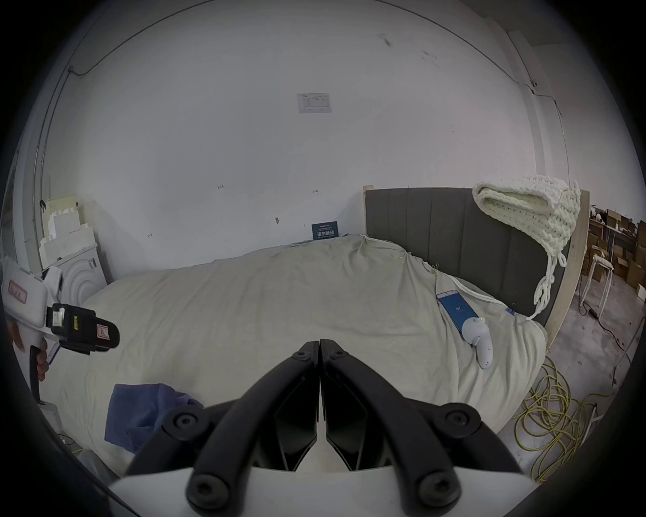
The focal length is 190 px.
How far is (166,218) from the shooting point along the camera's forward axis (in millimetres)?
1015

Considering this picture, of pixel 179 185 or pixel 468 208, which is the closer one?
pixel 468 208

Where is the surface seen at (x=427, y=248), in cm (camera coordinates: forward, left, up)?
(65.4, -39.0, 4.1)

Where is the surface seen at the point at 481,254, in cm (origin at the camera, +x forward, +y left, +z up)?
(40.6, -43.3, 1.3)

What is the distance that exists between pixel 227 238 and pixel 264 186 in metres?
0.421

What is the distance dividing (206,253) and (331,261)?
898mm

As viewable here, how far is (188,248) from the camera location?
1112 millimetres

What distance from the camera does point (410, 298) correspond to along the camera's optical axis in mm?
493

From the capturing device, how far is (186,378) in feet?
0.941

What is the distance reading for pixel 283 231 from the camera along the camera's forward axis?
123.6 cm

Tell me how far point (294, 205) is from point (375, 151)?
2.294ft

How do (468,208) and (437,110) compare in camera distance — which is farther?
(437,110)

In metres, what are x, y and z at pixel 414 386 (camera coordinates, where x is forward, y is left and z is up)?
(0.258, -0.157, -0.220)

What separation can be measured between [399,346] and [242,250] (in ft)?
3.716

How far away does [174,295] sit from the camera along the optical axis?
646mm

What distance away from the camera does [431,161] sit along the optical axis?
51.19 inches

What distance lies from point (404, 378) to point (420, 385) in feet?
0.107

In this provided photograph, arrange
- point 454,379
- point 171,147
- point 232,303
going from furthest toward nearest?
point 171,147
point 232,303
point 454,379

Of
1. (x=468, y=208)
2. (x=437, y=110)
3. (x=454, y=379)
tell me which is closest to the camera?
(x=454, y=379)

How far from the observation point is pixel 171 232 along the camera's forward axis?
1.050 metres

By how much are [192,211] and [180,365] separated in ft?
3.512

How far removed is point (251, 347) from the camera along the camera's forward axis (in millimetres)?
393
